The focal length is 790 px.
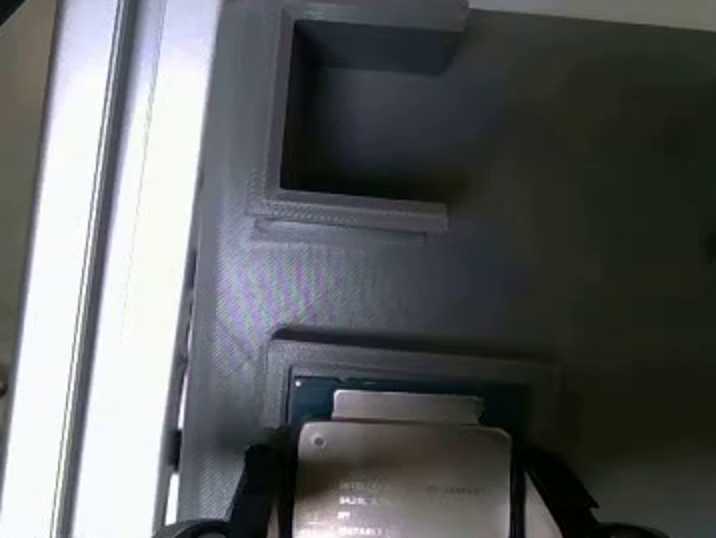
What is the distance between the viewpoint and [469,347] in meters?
0.164

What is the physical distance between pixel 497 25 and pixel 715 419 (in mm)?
94

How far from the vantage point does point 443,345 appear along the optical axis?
0.164 meters

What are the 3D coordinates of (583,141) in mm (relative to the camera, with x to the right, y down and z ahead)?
(46, -27, 163)

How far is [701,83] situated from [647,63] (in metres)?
0.012

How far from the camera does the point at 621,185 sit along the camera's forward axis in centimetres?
16.3

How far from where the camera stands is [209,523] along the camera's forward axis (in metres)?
0.109

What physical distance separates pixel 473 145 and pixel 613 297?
0.043 m

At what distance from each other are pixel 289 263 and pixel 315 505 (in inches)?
1.90

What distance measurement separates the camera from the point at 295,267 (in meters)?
0.163

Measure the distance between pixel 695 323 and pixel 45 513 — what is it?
0.146 m

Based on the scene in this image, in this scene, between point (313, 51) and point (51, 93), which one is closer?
point (313, 51)

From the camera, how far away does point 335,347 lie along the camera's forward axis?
156 millimetres

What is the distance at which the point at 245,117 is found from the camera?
16.2cm

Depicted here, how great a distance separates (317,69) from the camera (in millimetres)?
160

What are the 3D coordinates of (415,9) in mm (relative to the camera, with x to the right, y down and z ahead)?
(9, -42, 125)

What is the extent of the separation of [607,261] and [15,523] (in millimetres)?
140

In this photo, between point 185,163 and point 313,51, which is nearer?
point 313,51

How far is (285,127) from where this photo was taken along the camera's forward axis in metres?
0.129

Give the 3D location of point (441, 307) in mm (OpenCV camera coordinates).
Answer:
(17, 8, 164)
